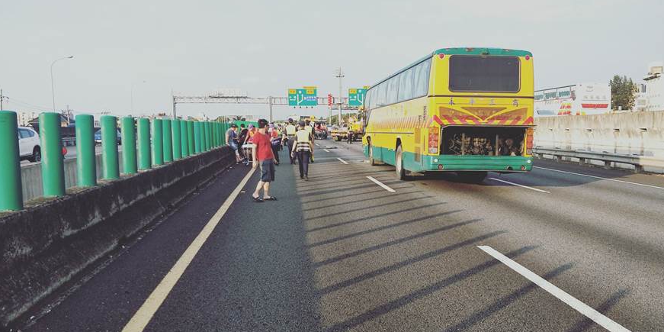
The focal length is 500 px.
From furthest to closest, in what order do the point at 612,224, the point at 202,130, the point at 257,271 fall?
1. the point at 202,130
2. the point at 612,224
3. the point at 257,271

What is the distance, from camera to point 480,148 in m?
13.1

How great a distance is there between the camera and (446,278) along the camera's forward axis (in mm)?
5020

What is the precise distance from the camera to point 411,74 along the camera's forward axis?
1383cm

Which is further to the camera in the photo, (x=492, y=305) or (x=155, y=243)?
(x=155, y=243)

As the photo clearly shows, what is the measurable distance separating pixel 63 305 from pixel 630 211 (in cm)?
923

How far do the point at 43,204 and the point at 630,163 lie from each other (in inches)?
718

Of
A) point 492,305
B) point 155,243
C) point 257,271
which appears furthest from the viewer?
point 155,243

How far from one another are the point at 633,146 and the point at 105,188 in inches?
786

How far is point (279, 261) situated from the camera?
5705mm

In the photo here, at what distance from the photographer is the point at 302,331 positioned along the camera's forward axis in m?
3.73

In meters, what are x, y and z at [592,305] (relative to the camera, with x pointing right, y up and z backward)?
(2.20, -1.18, -4.26)

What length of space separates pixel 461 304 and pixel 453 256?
65.6 inches

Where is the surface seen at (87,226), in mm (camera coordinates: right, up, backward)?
(-2743, -675, -5615)

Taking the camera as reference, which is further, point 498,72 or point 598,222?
point 498,72

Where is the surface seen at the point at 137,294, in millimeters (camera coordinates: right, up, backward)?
(-1749, -1159, -4512)

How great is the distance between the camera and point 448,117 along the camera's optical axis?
1193 centimetres

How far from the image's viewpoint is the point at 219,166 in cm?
1811

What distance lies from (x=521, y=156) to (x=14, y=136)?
10769 millimetres

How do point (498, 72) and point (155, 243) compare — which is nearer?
point (155, 243)

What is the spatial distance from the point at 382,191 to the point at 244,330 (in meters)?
8.51

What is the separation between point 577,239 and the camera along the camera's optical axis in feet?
22.7

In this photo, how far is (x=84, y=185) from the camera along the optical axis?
6268mm
